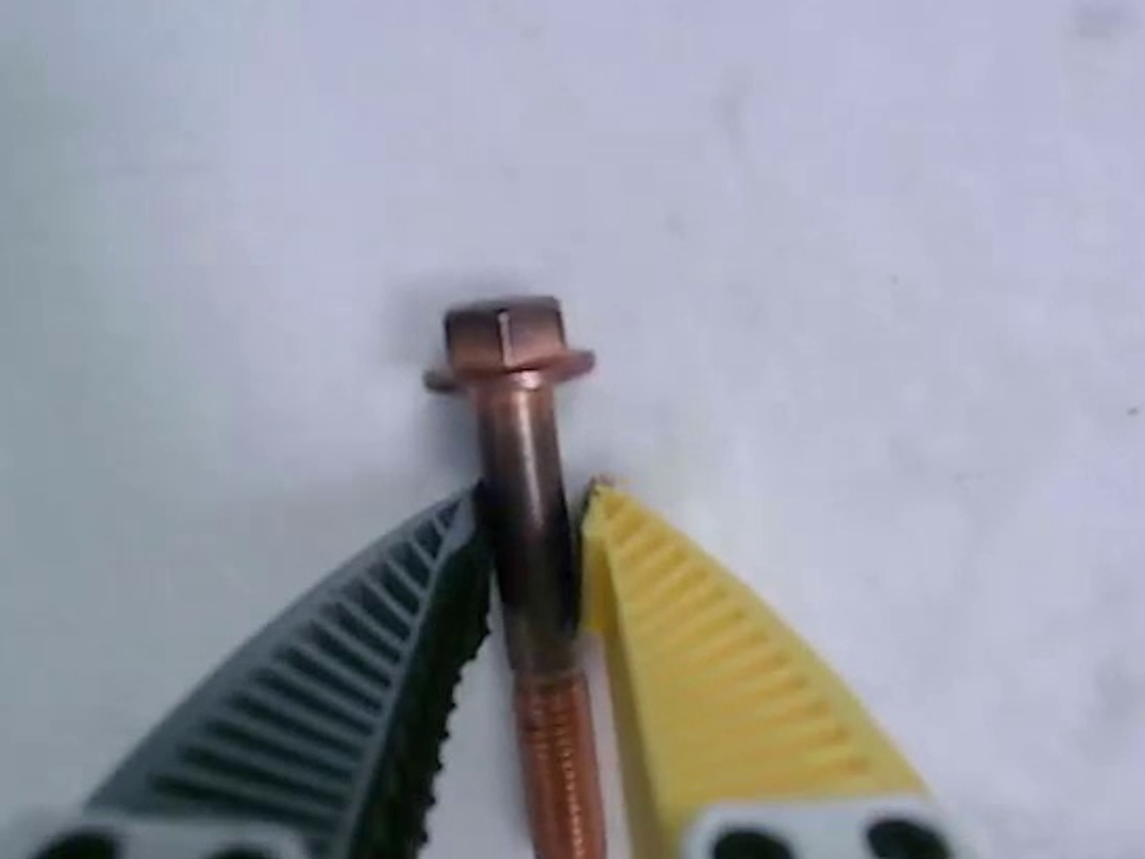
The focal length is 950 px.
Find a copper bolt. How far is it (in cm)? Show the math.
Location: (516, 432)
Edge pixels: (507, 300), (520, 771)
Span in pixels = sqrt((520 - 507)^2 + (771 - 300)^2) = 471 px
Actual span ≈ 5.5 cm
Distance = focal length * actual span / span in pixels = 950 * 5.5 / 471 = 11.1 cm
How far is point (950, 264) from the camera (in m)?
0.107
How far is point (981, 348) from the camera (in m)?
0.107
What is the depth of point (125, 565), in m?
0.124
